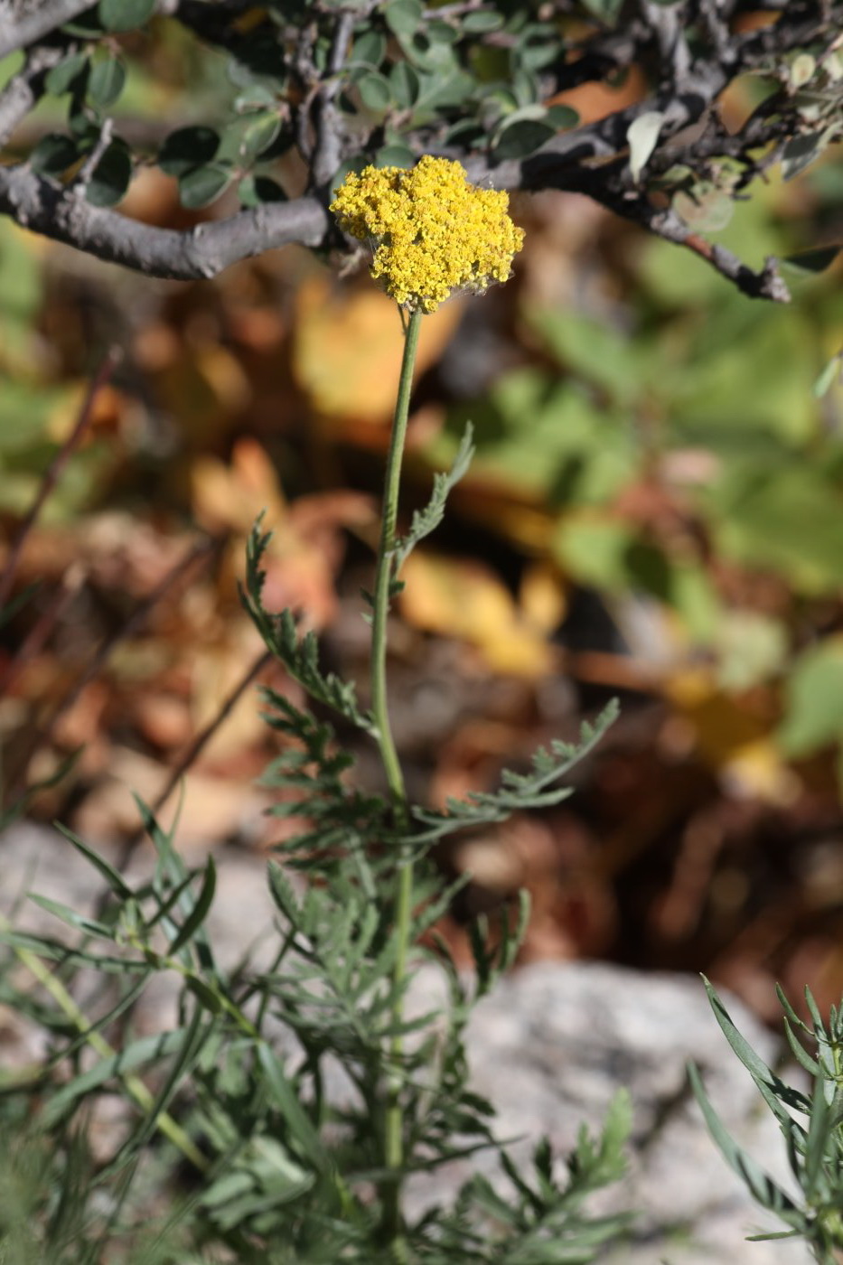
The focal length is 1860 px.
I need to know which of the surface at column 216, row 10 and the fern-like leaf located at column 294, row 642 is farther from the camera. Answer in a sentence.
Between the surface at column 216, row 10 and the fern-like leaf located at column 294, row 642, the object deeper in the scene is the surface at column 216, row 10.

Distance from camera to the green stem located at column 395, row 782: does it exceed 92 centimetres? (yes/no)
no

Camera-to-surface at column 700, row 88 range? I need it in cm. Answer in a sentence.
The scene depth at the surface at column 700, row 88 is 64.6 centimetres.

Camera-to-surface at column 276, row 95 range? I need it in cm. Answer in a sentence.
The surface at column 276, row 95 is at a depth of 64.4 centimetres.

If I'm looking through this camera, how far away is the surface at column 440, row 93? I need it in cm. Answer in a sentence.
In camera coordinates, the surface at column 440, row 93 has a depth of 65.0 centimetres.

